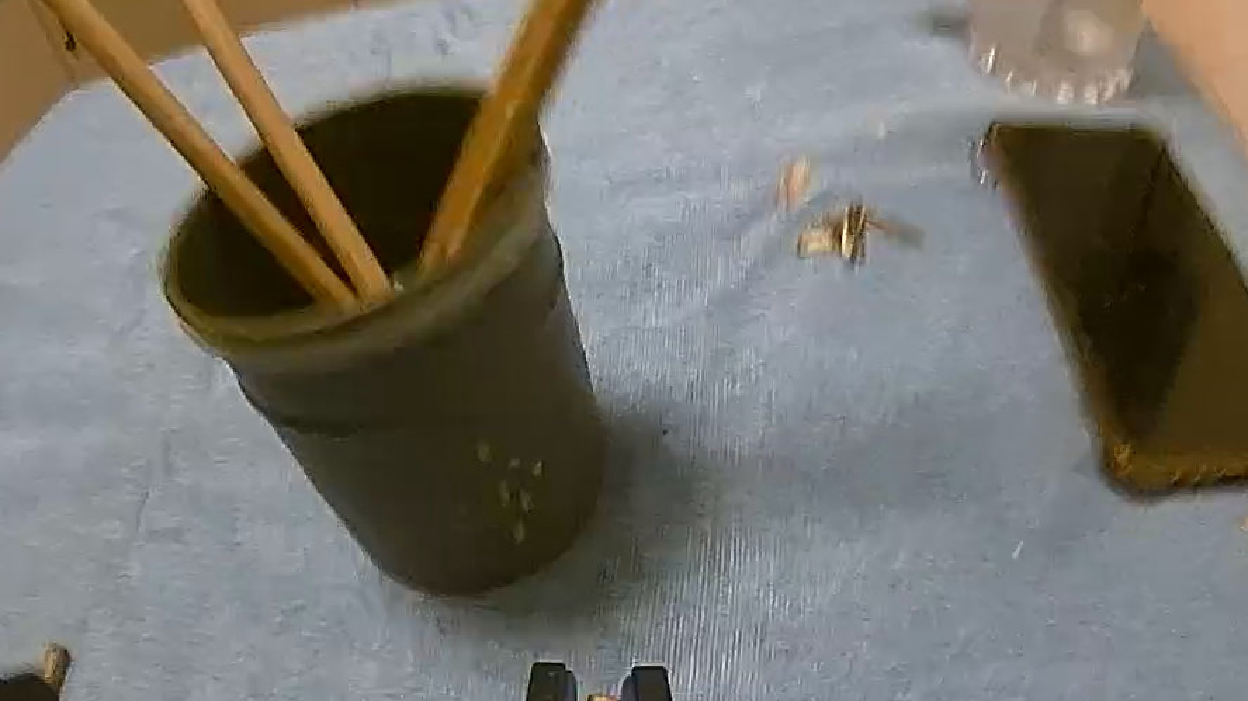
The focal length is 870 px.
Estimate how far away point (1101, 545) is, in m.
0.193
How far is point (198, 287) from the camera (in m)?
0.166
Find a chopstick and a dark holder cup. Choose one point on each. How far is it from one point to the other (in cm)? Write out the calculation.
Chopstick: at (506, 114), depth ~ 14.6 cm
Dark holder cup: at (436, 412), depth ~ 16.6 cm
Difference in the image plane ~ 5.5 cm
Depth difference = 16.6 - 14.6 = 2.0 cm
Total distance = sqrt(difference in the image plane**2 + depth difference**2) = sqrt(5.5**2 + 2.0**2) = 5.9 cm
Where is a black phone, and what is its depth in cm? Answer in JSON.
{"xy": [1193, 392], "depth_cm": 20.4}
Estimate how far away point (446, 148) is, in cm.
18.6
